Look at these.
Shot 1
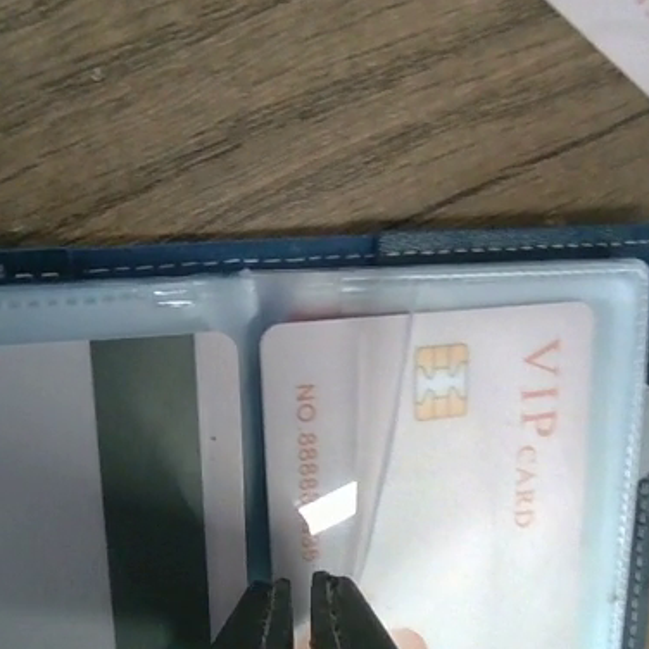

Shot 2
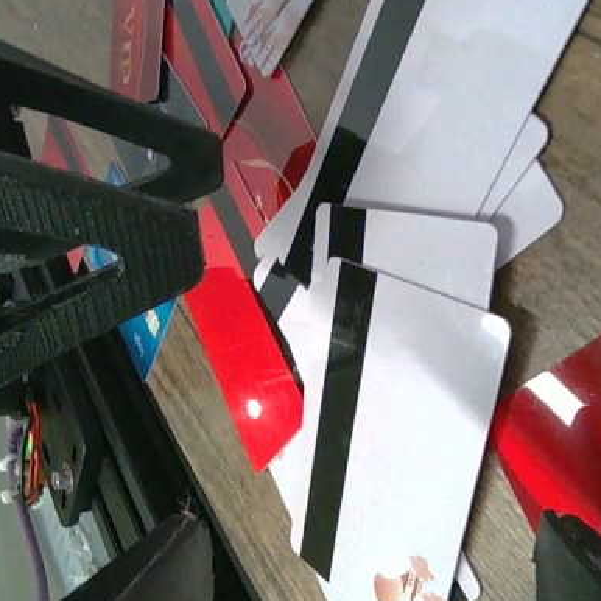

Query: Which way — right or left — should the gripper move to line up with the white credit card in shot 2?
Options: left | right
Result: right
